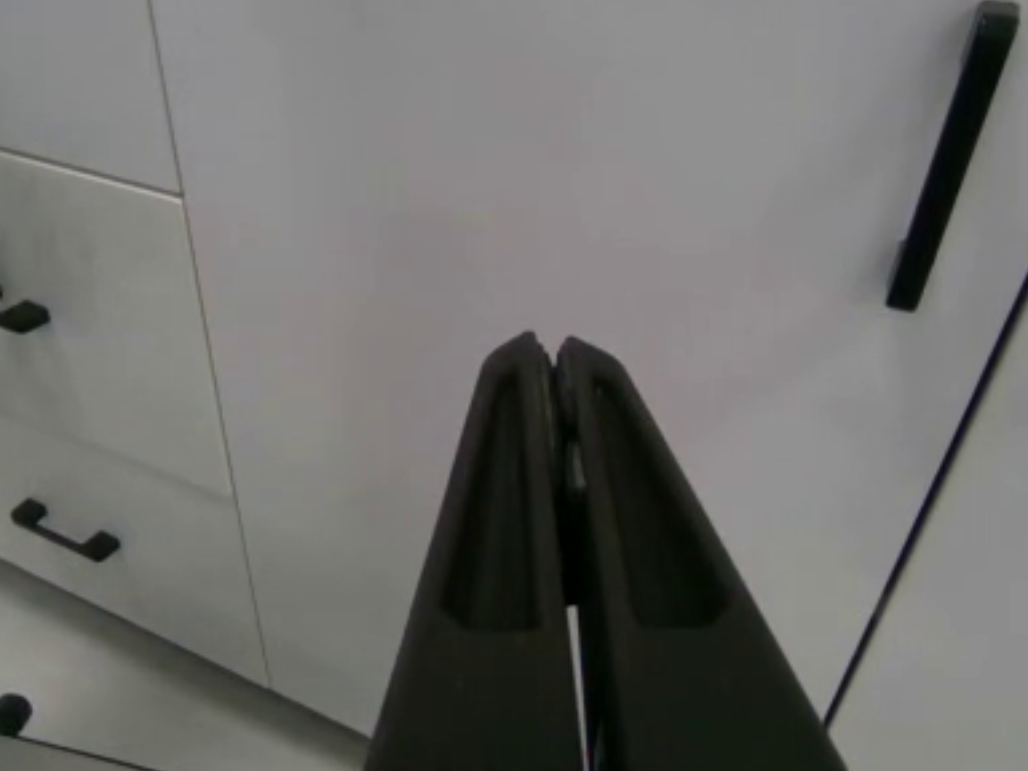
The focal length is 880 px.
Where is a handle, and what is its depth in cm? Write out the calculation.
Pixel: (997, 14)
Endpoints: (901, 308), (1003, 3)
Size in the image = √((1003 − 901)² + (308 − 3)²) = 322 px
True size ≈ 9.5 cm
Depth = focal length × true size / size in the image = 880 × 9.5 / 322 = 26.0 cm
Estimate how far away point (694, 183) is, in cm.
33.2
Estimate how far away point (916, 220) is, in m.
0.272
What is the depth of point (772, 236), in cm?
32.6
